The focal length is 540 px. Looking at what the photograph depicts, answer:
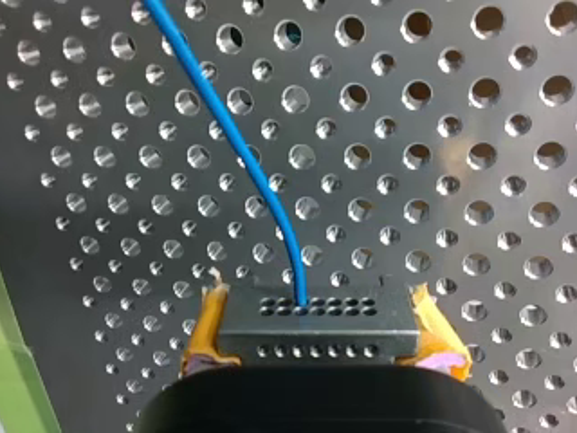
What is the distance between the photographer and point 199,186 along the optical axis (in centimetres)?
21.0

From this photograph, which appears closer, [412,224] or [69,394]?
[412,224]

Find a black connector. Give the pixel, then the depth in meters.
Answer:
(357, 341), 0.109 meters

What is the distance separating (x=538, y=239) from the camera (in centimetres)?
17.9

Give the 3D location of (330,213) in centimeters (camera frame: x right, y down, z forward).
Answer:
(1.6, -0.1, 19.8)

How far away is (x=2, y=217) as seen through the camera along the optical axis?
0.810 ft

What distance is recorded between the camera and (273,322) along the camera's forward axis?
11.3 centimetres

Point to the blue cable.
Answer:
(235, 145)

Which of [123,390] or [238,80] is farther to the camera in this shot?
[123,390]

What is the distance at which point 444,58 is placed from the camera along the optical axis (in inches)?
6.58

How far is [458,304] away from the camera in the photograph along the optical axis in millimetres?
199

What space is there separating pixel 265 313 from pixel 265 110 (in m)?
0.090

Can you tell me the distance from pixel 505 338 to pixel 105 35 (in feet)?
0.597

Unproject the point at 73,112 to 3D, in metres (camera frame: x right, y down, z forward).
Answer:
(-0.082, -0.039, 0.211)

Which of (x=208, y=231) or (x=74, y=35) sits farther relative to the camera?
(x=208, y=231)

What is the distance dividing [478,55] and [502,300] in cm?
8.7

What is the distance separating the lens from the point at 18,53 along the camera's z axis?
0.207m

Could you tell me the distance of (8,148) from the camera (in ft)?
0.749

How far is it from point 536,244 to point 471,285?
0.027 meters
